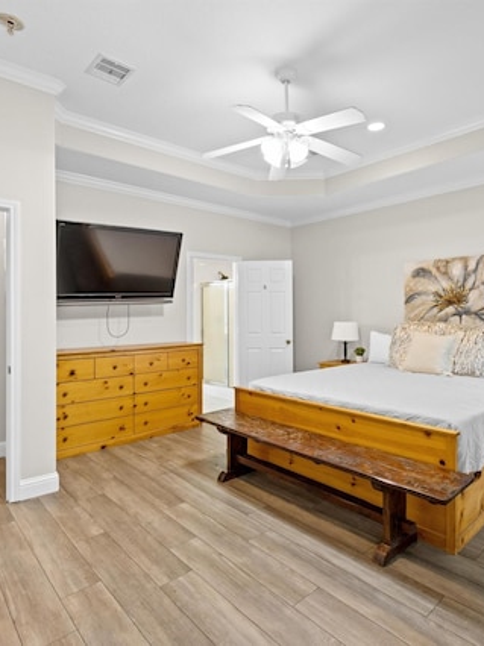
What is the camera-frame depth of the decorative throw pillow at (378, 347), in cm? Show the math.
Opposite edges: (381, 332), (377, 363)
True size parallel to the image plane ≈ 36.6 cm
Size in pixels = √((381 − 377)² + (363 − 332)²) = 31 px
Focal length ≈ 420 px
Depth = focal length × true size / size in pixels = 420 × 36.6 / 31 = 495.9 cm
